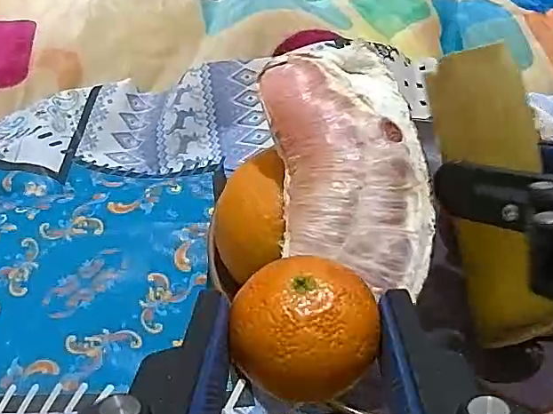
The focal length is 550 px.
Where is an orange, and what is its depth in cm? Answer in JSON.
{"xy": [302, 318], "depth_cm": 10.5}
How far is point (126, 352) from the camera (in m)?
0.198
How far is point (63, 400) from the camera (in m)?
0.175
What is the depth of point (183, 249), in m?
0.243
